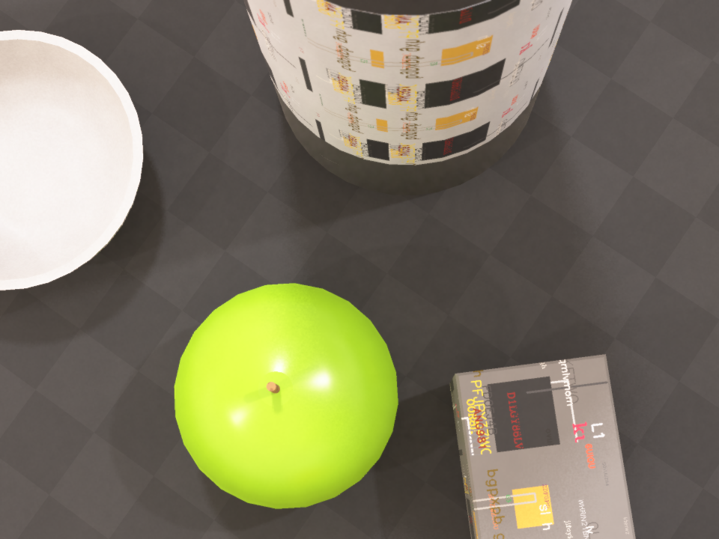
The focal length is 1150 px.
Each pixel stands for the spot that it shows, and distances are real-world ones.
| distance pixel (482, 492) to pixel (78, 217) | 15.9 centimetres |
| distance pixel (30, 211) to pixel (446, 381) | 14.7 centimetres |
| distance pixel (497, 220) to pixel (578, 529) | 10.7 centimetres |
| range to pixel (482, 492) | 31.7 centimetres |
| pixel (30, 211) camera depth | 37.6 centimetres |
